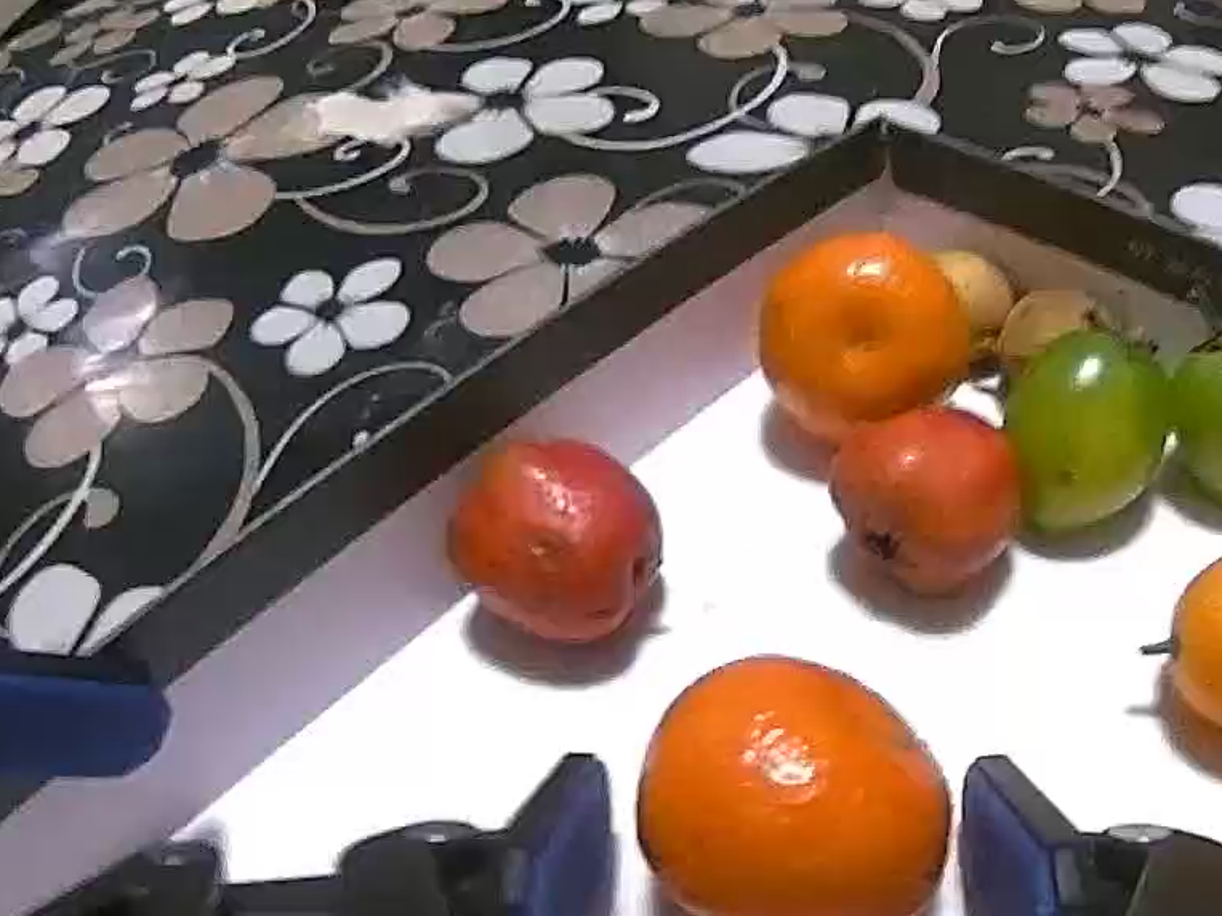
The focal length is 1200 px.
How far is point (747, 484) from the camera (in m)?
0.227
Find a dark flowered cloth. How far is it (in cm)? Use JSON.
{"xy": [316, 148], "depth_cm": 34.2}
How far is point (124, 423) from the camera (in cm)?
25.5
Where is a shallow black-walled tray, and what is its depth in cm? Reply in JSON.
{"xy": [364, 740], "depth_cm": 18.9}
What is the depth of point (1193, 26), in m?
0.377
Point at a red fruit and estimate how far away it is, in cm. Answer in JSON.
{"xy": [554, 540], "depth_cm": 18.3}
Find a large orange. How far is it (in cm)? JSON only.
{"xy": [795, 807], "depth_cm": 13.8}
